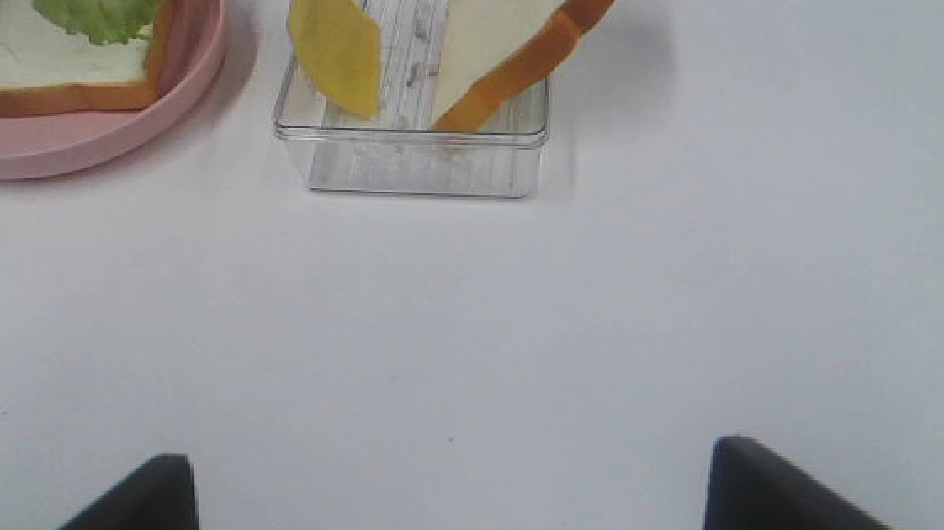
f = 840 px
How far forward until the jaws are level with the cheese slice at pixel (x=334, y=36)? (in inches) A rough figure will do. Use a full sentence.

Projected onto the approach axis, the distance from the fingertips to the cheese slice at pixel (x=334, y=36) comes to 15 in.

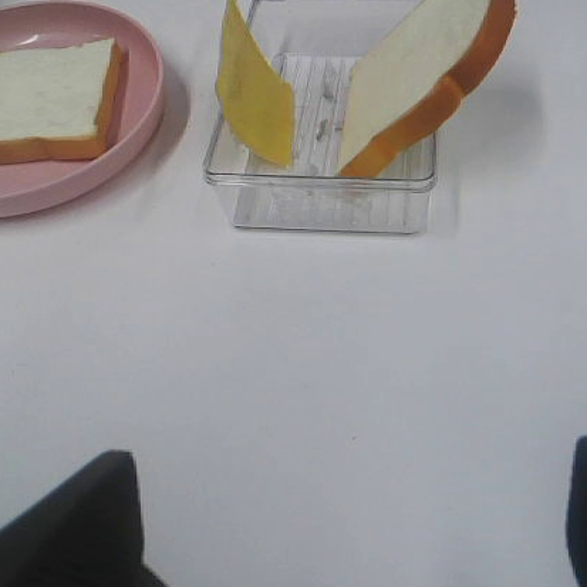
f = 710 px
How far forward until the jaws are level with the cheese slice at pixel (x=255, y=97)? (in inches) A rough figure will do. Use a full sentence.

Projected onto the approach axis, the distance from the fingertips to the cheese slice at pixel (x=255, y=97) comes to 15 in.

